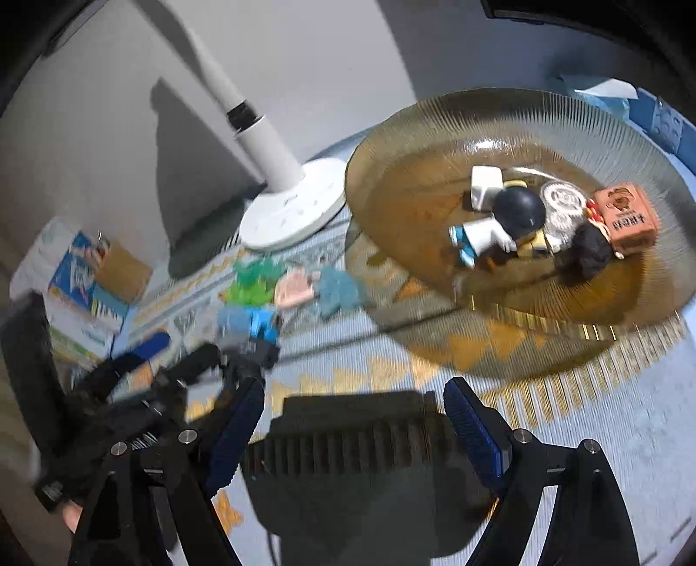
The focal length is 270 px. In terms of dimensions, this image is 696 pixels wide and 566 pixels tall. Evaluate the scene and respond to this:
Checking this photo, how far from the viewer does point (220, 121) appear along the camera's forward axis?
10.80 inches

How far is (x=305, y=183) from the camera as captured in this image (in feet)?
0.987

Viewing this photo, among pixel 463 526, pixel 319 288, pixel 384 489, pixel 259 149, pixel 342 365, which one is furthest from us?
pixel 259 149

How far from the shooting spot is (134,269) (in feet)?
1.347

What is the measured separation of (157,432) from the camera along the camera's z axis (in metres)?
0.100

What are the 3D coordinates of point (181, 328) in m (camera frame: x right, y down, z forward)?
(-0.216, 0.024, 0.294)

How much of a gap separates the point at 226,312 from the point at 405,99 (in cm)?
35.2

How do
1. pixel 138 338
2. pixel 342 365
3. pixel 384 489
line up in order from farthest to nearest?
1. pixel 138 338
2. pixel 342 365
3. pixel 384 489

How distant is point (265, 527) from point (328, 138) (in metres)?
0.441

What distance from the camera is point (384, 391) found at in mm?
160

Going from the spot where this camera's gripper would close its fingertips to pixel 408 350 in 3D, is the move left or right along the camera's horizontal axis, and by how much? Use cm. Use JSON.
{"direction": "right", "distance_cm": 3.6}

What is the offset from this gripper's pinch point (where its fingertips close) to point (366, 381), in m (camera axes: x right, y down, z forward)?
(0.009, 0.010, 0.038)

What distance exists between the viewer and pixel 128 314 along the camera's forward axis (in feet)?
1.412

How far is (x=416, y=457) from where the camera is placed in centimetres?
13.1

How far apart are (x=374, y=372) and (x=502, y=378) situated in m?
0.080

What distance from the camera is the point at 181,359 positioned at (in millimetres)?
139

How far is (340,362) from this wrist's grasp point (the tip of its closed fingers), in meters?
0.054

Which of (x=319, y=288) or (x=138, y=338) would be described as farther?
(x=138, y=338)

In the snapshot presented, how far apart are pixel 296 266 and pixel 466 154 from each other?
204 millimetres

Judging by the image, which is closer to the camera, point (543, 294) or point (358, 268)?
point (543, 294)

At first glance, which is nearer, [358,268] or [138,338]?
[358,268]

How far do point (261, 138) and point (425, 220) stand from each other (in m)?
0.207

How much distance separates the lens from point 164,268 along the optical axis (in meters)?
0.428

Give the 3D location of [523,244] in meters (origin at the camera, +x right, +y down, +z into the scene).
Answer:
(0.116, -0.043, 0.151)

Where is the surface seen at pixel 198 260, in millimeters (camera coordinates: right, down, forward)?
(-236, -75, 364)

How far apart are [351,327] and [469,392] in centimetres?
11.2

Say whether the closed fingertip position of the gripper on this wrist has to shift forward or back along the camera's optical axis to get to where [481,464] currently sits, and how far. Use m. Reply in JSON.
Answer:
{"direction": "back", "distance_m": 0.059}
